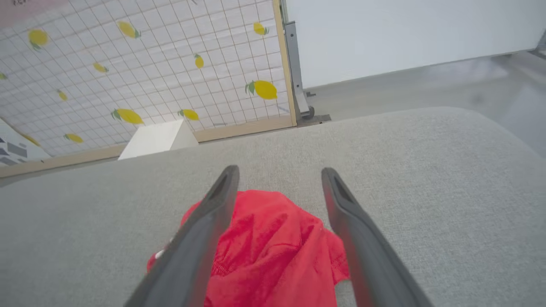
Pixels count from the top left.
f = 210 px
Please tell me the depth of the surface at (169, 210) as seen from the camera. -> The depth of the surface at (169, 210) is 28.7 centimetres.
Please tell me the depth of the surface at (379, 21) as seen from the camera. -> The depth of the surface at (379, 21) is 82.7 centimetres.
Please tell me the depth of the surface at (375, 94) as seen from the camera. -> The depth of the surface at (375, 94) is 101.5 centimetres.
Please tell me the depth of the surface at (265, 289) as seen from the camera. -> The depth of the surface at (265, 289) is 16.0 centimetres.
